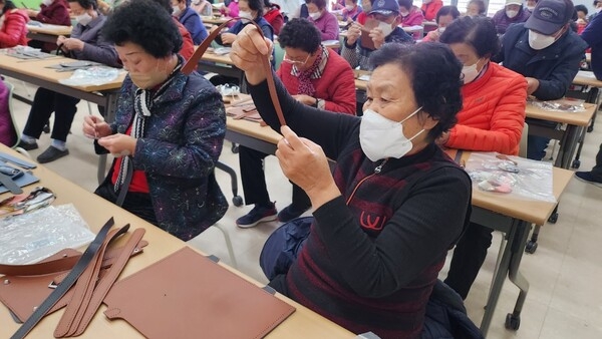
How far back from the lens is the black sneaker at (257, 216) in feet? Leave out the unit.

7.7

Pick the nearer of the plastic packaging bag at (511, 176) and the white face mask at (383, 136).

white face mask

Checking: how far is the plastic packaging bag at (511, 176) from the white face mask at (383, 136) in feet? Leave out the unit.

2.0

